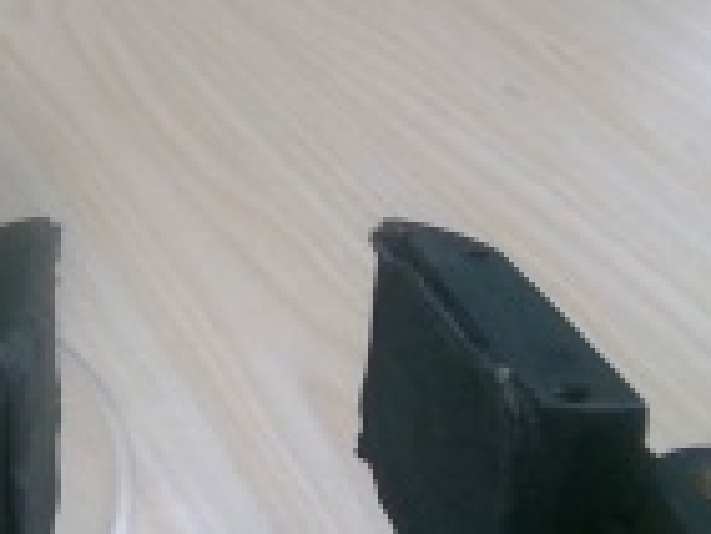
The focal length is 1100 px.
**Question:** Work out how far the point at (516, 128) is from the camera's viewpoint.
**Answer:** 40.3 cm

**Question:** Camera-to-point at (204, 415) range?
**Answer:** 27.7 cm

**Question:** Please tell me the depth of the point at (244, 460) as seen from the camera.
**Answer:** 27.0 cm

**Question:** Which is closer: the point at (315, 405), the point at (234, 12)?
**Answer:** the point at (315, 405)

